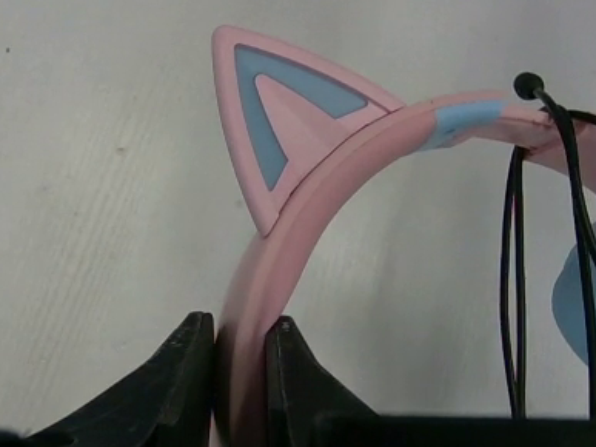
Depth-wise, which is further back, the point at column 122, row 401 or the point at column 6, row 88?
The point at column 6, row 88.
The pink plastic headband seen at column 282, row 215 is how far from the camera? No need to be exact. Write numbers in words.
One hundred thirty-eight millimetres.
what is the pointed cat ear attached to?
The outer side of the curved pink band
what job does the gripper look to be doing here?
Gripping a cat-ear headband
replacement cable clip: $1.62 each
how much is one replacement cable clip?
$1.62 each
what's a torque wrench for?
It tightens a bolt or nut to a set torque so it isn't left loose or overtightened.
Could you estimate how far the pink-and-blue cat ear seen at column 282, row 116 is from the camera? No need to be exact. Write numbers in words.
One hundred forty-four millimetres.
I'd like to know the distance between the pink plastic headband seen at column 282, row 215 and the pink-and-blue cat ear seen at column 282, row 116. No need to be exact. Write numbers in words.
Twenty-four millimetres.
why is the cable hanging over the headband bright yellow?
It isn't yellow, the cable hanging over the headband is black.
